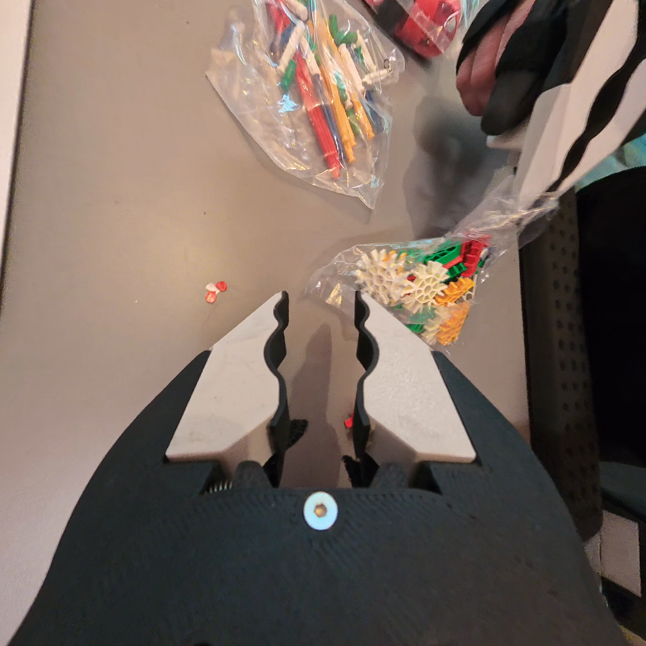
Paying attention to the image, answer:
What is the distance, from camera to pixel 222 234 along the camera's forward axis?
0.16m

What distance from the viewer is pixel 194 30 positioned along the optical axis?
16.6 centimetres

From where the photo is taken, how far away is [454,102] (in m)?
0.28

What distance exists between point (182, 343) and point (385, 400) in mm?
119

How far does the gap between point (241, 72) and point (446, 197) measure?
0.19 meters

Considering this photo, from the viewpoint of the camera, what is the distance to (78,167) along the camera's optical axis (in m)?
0.13

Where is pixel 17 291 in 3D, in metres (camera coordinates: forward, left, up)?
(0.120, 0.135, 0.014)

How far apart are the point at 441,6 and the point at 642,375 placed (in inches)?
15.49

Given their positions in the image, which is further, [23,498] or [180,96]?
[180,96]

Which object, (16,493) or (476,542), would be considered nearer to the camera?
(476,542)

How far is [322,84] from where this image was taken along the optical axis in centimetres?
19.2

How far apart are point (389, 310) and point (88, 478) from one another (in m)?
0.19

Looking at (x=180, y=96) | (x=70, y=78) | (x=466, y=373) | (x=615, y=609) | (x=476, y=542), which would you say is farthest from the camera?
(x=615, y=609)

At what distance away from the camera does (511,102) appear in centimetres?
15.7

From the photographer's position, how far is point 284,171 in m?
0.18

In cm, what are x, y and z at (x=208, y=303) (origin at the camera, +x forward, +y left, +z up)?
(15.5, 6.5, 1.1)

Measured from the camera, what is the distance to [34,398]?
119 mm
